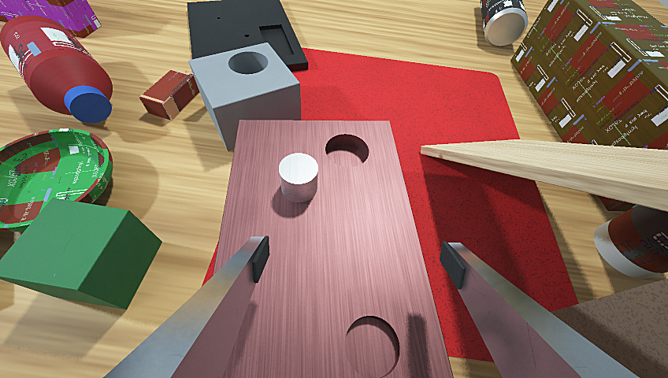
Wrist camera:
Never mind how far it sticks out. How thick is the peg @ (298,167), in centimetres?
About 2.3 centimetres
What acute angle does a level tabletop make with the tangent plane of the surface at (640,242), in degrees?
About 90 deg
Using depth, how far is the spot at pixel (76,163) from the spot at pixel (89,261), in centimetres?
About 13.9 centimetres
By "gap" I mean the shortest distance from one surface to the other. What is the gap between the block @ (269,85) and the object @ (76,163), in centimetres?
About 8.7 centimetres
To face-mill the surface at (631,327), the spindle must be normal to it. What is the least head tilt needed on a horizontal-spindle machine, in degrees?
About 0 deg
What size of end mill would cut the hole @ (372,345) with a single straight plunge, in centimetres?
About 2.7 centimetres
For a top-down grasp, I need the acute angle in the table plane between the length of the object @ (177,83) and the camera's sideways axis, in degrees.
About 71 deg
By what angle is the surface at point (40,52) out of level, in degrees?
About 8 deg
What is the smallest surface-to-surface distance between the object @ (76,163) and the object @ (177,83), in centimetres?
About 5.7 centimetres
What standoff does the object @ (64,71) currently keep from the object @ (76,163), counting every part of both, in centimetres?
About 1.1 centimetres
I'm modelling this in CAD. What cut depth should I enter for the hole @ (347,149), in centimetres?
About 1.2 centimetres
